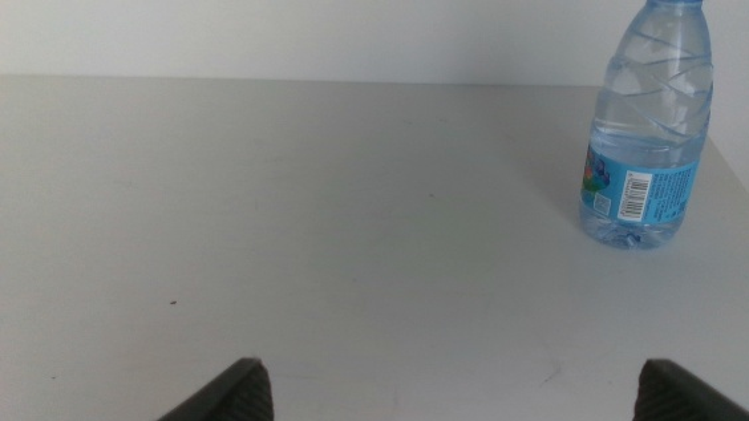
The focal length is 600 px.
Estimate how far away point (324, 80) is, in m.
0.635
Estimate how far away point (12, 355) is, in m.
0.320
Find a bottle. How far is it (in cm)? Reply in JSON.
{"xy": [654, 100], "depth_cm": 32.9}
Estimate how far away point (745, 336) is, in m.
0.337
